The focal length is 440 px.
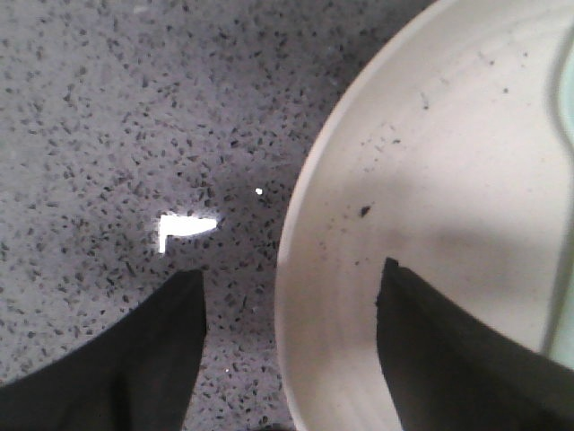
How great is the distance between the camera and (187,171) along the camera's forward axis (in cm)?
14.4

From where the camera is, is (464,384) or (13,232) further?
(13,232)

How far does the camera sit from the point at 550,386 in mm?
65

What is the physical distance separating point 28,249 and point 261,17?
0.109 metres

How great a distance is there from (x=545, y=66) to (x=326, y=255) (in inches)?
3.43

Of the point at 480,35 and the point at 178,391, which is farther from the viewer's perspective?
the point at 480,35

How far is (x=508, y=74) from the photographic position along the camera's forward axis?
134 mm

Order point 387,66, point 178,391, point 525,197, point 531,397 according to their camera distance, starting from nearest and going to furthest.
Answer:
1. point 531,397
2. point 178,391
3. point 387,66
4. point 525,197

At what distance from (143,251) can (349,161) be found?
0.075m

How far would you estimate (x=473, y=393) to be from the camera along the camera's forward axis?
2.85 inches

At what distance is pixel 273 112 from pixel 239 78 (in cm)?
1.5

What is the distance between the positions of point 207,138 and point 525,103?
10.0 cm

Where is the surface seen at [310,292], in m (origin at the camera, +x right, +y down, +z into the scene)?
(0.007, 0.030, 0.137)

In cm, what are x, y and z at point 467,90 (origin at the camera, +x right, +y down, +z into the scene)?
(5.5, -3.2, 13.5)

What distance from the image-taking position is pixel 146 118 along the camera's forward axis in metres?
0.143

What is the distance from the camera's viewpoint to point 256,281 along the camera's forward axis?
5.78 inches

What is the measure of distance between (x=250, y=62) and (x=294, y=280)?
70 mm

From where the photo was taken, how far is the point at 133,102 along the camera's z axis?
143mm

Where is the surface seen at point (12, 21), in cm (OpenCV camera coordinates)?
(-8.9, -5.6, 14.3)

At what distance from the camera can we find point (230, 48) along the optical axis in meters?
0.140

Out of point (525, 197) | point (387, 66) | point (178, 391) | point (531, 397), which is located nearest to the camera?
point (531, 397)

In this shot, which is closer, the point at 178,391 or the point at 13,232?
the point at 178,391

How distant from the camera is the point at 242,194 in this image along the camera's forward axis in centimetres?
14.4
